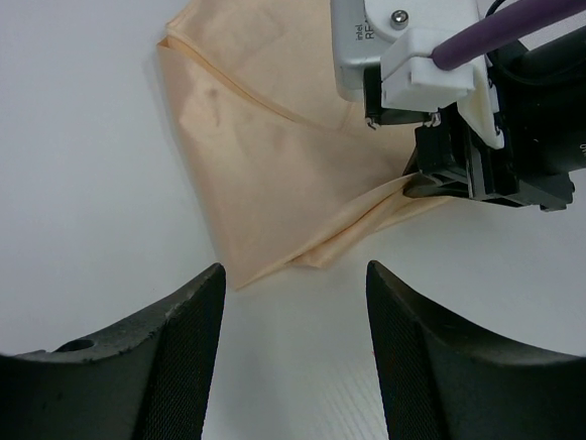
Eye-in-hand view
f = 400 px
<question>Which is closer to where the photo was taken from, the spot at pixel 126,100 or the spot at pixel 469,118?</question>
<answer>spot at pixel 469,118</answer>
<question>Checking: how far is the spot at pixel 42,154 from my camera right now in cm?</question>
<answer>28.6</answer>
<question>Length of the straight line joining the spot at pixel 377,31 and the spot at pixel 204,140 in cm?</question>
<answer>20.8</answer>
